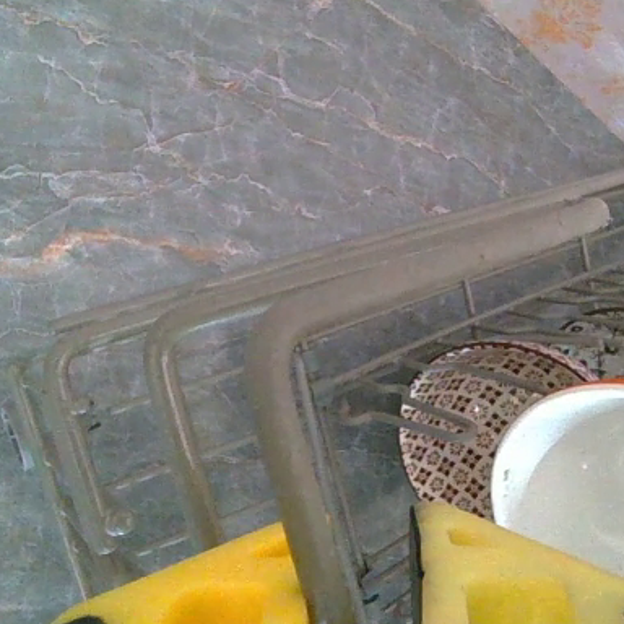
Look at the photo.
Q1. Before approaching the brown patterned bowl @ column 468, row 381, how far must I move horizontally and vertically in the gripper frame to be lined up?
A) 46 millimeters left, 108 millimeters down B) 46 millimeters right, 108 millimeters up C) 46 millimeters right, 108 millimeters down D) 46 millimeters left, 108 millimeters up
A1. C

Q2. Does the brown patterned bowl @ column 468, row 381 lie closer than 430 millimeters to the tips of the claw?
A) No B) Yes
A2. B

